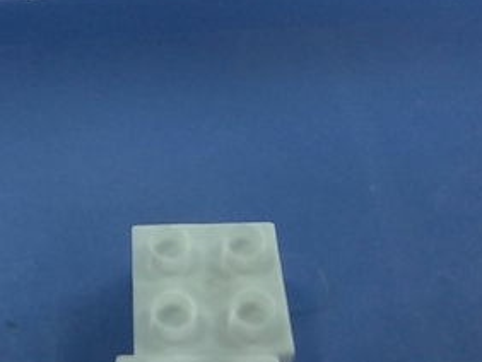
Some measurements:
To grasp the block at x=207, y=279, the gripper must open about 3.1 centimetres.
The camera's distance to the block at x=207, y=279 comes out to 16.5 centimetres.
